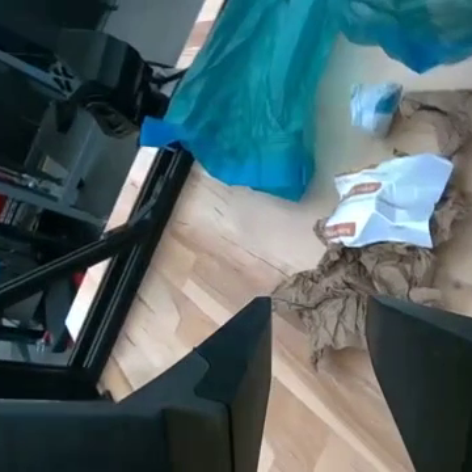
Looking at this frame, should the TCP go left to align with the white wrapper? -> No.
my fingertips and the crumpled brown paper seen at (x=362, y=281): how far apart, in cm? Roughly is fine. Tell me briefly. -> Approximately 19 cm.
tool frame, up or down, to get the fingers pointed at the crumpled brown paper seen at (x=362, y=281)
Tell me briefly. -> Go down.
